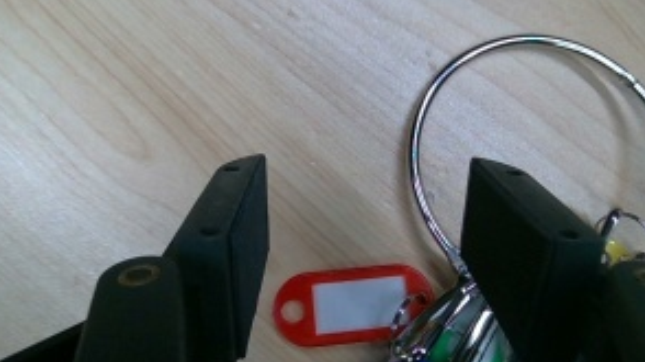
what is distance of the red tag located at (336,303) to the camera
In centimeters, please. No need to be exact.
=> 14 centimeters
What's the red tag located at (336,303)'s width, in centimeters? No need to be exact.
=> 2 centimeters
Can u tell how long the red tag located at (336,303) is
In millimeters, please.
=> 48 millimeters
